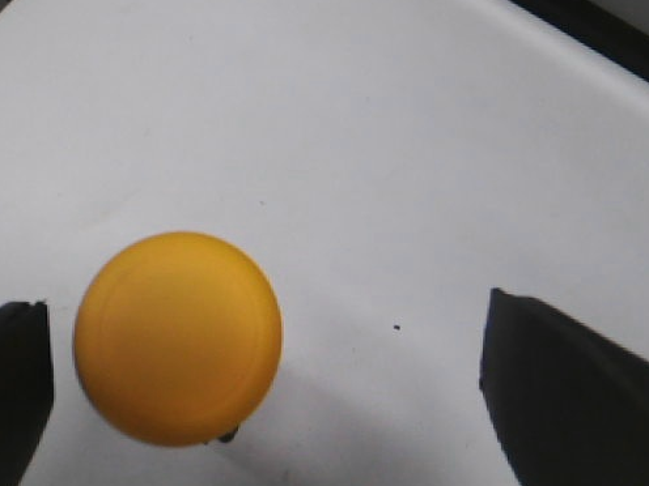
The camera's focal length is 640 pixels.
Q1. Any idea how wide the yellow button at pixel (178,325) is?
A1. Maybe 3.7 centimetres.

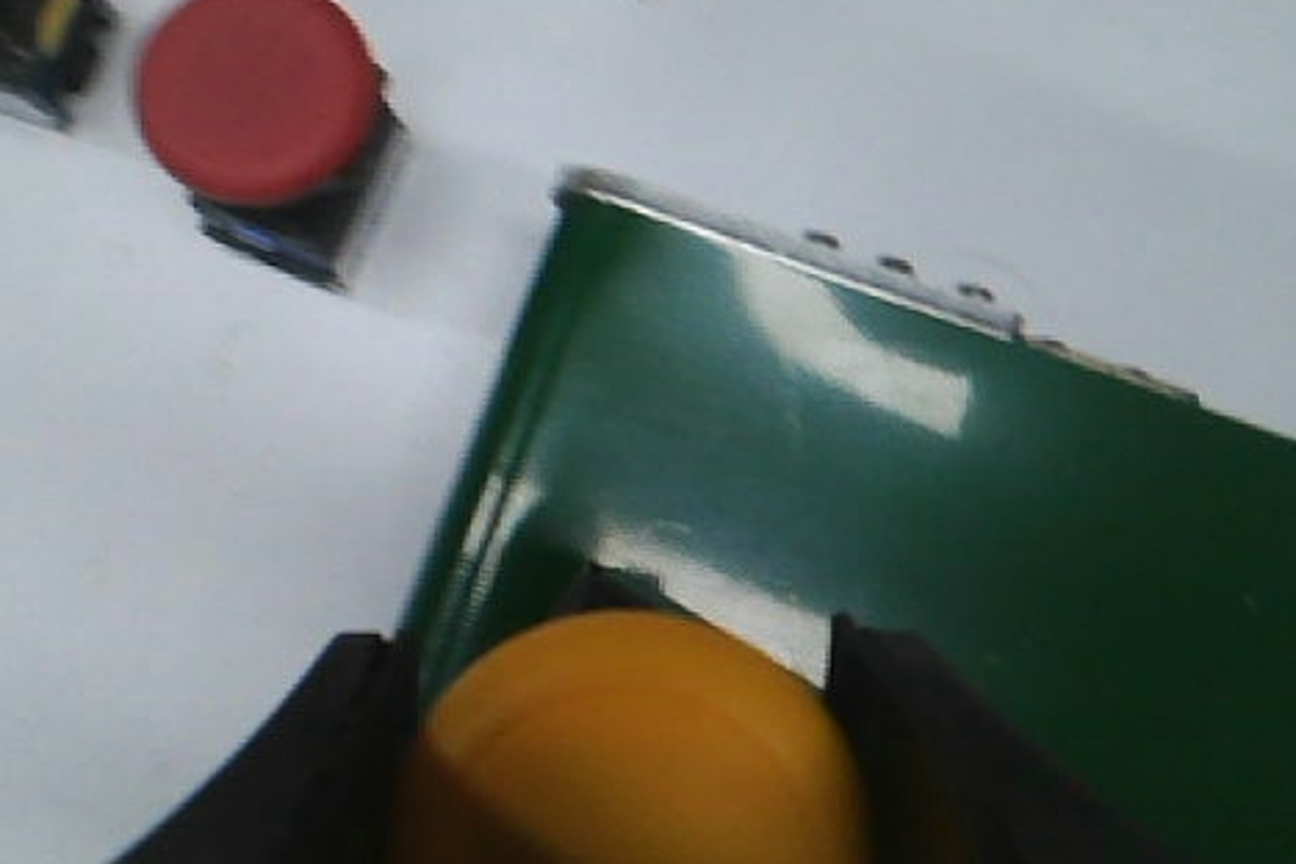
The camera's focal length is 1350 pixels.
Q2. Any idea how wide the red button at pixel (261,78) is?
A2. Maybe 3.8 centimetres.

